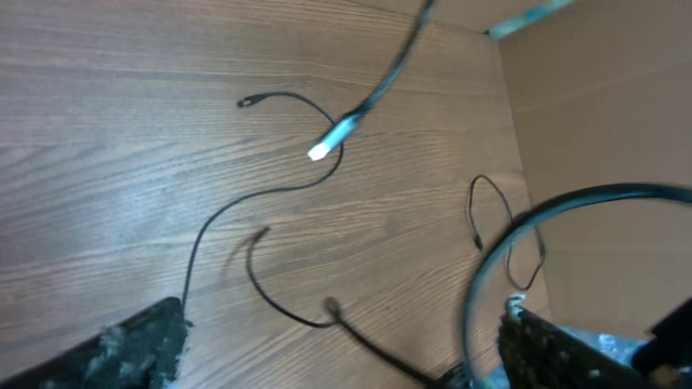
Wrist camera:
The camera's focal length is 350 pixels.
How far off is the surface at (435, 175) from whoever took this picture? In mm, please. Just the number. 749
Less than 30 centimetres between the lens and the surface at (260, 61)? nope
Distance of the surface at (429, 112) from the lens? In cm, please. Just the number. 76.2
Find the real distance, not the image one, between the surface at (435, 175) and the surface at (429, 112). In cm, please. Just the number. 13.8
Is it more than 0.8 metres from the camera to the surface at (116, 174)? nope
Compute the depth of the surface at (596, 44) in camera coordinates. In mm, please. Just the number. 801
